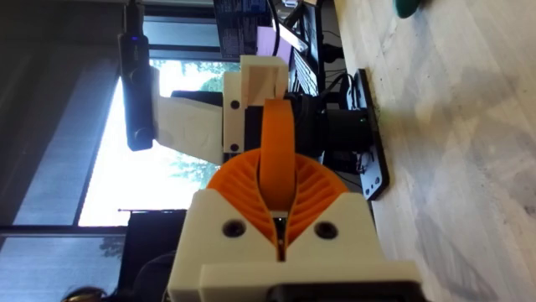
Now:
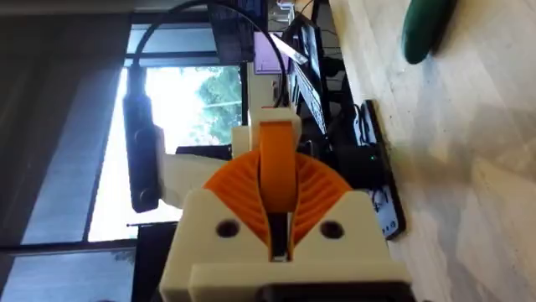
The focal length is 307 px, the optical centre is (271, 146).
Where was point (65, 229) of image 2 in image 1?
[57, 212]
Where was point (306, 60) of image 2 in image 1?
[306, 47]
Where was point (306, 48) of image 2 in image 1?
[306, 34]
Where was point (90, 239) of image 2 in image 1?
[80, 223]
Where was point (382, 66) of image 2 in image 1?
[376, 33]
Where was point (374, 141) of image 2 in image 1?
[365, 106]
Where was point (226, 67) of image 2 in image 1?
[228, 63]
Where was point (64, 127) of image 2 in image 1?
[63, 112]
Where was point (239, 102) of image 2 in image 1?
hidden
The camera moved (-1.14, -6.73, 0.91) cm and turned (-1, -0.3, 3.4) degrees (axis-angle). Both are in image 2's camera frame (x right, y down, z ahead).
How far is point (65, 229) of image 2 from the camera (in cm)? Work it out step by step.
In image 1: (57, 212)
Lens distortion: small
Corrected for the turn = (57, 212) rotated by (1, 0.3, -3.4) degrees = (64, 219)
Shift in y = 219 - 229 = -10 px
Pixels from centre = 219 - 146 = 73 px
Depth = (focal length · move down - pixels from centre · move ahead) / shift = (307 · (-6.73) - 73 · 0.91) / (-10) = (-2066.11 - 66.43) / (-10) = -2132.54 / (-10) = 213.3 cm
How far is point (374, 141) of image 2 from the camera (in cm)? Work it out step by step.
In image 1: (365, 106)
Lens distortion: small
Corrected for the turn = (365, 106) rotated by (1, 0.3, -3.4) degrees = (364, 95)
Shift in y = 95 - 141 = -46 px
Pixels from centre = 95 - 146 = -51 px
Depth = (focal length · move down - pixels from centre · move ahead) / shift = (307 · (-6.73) - (-51) · 0.91) / (-46) = (-2066.11 - (-46.41)) / (-46) = -2019.7 / (-46) = 43.9 cm
